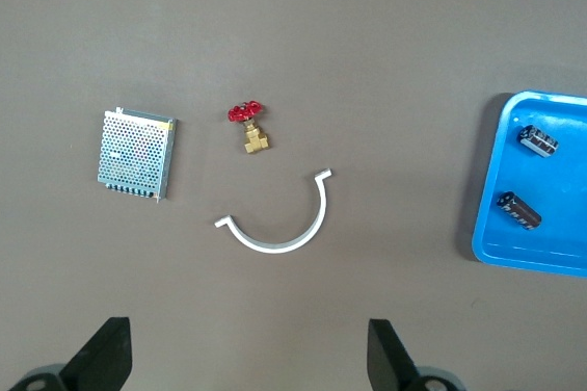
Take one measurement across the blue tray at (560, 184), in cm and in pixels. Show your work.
True span ~ 26.1 cm
Opposite edges: (536, 269), (558, 95)
Span in pixels = sqrt((558 - 536)**2 + (269 - 95)**2) = 175 px
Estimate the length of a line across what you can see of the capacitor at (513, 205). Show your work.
True span ~ 7.0 cm
Opposite edges: (501, 195), (537, 226)
Span in pixels = sqrt((537 - 501)**2 + (226 - 195)**2) = 48 px
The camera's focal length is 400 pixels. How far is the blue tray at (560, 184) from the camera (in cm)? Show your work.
Distance from the camera = focal length * true span / span in pixels = 400 * 26.1 / 175 = 59.7 cm
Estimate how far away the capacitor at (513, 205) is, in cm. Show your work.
Distance from the camera = focal length * true span / span in pixels = 400 * 7.0 / 48 = 58.3 cm
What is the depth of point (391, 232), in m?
0.65
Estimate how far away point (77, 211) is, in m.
0.67
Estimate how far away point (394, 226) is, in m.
0.65
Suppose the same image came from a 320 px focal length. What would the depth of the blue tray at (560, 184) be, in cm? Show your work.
Distance from the camera = focal length * true span / span in pixels = 320 * 26.1 / 175 = 47.7 cm
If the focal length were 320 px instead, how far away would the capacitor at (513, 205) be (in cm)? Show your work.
Distance from the camera = focal length * true span / span in pixels = 320 * 7.0 / 48 = 46.7 cm
